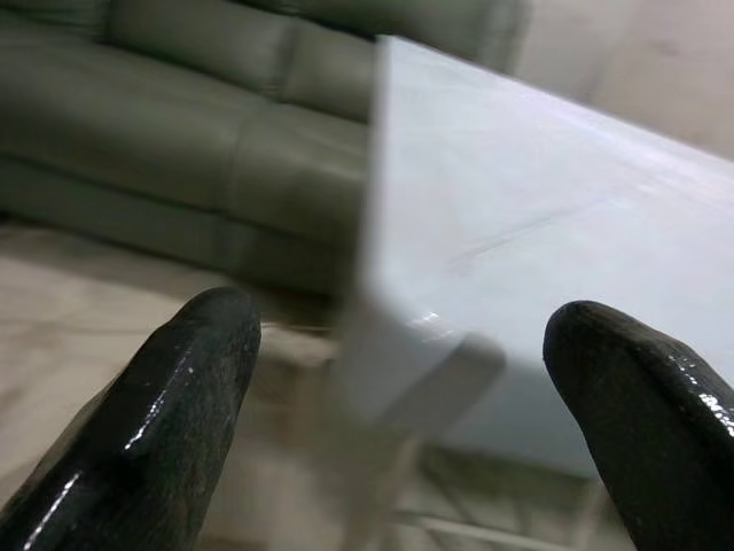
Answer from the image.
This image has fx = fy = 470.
camera range to the spot at pixel (385,245) ... 17 cm
nearer to lens (the spot at pixel (384,109) / the spot at pixel (72,116)) ... the spot at pixel (384,109)
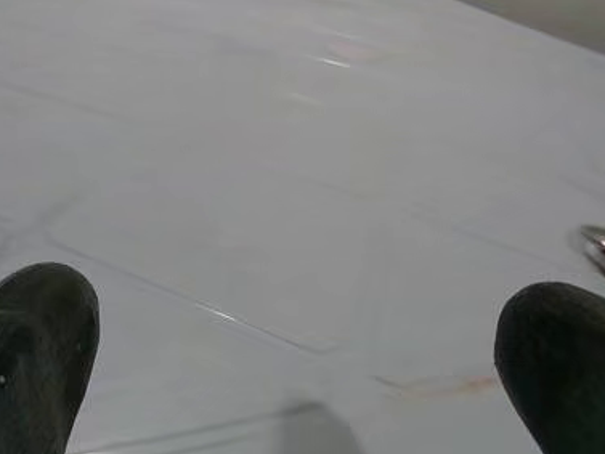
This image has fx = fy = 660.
camera range to the spot at pixel (105,48) ... 46 cm
nearer to lens (the spot at pixel (592,361) / the spot at pixel (265,217)) ... the spot at pixel (592,361)
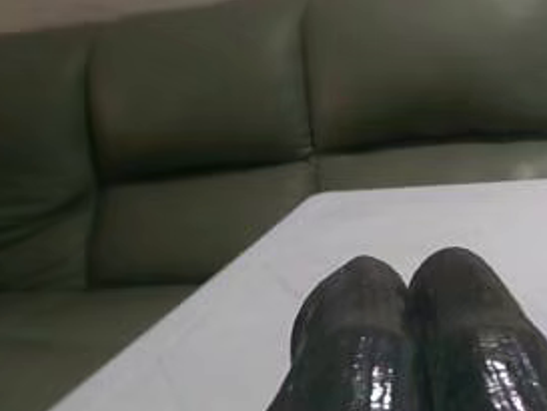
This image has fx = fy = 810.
camera range to the spot at pixel (391,205) ... 81 cm
nearer to lens (the spot at pixel (331,309) / the spot at pixel (141,343)) ... the spot at pixel (331,309)
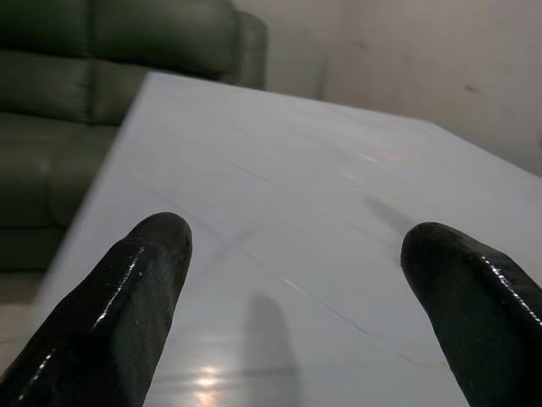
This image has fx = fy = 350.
camera range to the spot at pixel (465,339) ... 8 cm
nearer to lens (the spot at pixel (180,246) / the spot at pixel (176,160)) ... the spot at pixel (180,246)
